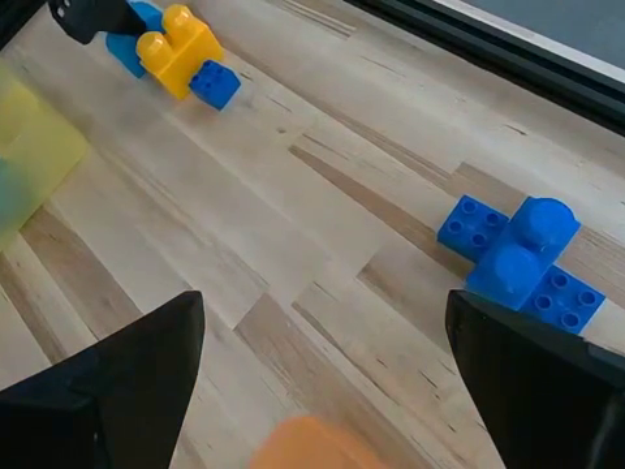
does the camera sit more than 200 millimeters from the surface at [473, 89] Yes.
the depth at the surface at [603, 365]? The depth is 68 millimeters.
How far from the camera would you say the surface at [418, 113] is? The camera is 332 millimeters from the surface at [418, 113].
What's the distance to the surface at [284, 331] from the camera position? Looks like 306 millimeters.
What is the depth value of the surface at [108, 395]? I'd say 60 millimeters.
